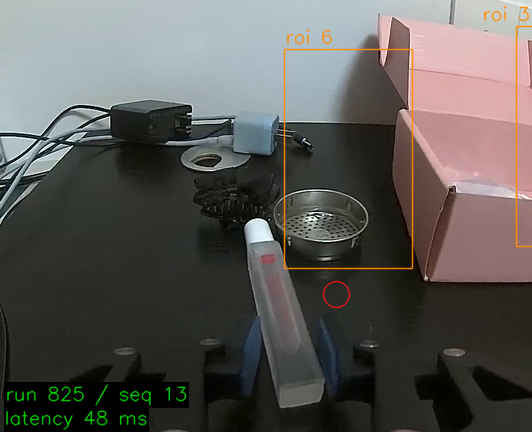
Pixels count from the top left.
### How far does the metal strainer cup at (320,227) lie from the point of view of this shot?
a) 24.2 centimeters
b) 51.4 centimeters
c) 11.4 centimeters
a

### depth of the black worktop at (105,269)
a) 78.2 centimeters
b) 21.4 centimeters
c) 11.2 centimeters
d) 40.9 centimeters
b

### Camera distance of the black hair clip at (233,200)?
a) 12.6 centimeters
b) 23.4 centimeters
b

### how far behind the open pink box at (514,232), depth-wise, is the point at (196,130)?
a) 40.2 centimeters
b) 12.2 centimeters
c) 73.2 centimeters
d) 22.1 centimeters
d

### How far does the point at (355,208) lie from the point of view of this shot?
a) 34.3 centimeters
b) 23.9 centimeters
b

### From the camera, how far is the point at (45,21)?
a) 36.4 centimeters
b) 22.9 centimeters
a

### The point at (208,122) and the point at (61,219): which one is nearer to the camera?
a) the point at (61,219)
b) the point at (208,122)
a

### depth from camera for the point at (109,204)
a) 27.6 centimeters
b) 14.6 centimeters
a

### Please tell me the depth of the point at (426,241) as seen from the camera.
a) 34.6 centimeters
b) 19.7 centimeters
b

